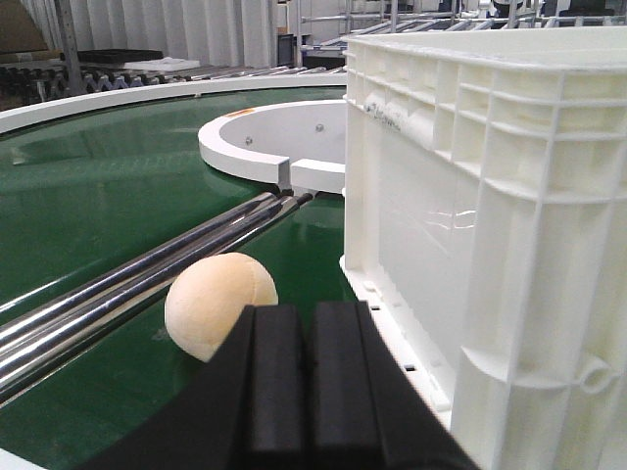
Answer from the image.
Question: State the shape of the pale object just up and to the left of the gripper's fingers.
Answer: Round, like a ball

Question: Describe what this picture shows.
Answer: A dark gripper points over a green surface with a cream-coloured ball, long shiny rods, a round white rimmed object and a large white plastic container on the right.

Question: Estimate the distance between the camera and pixel (28, 322). Report lengths in millimeters.
Answer: 423

Question: please estimate depth for the cream ball at (221, 303)
Report lengths in millimeters.
Answer: 332

Question: Verify: pixel (265, 191) has smaller depth from the camera than pixel (370, 164).
Answer: no

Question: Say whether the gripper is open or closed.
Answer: The gripper looks closed or nearly closed.

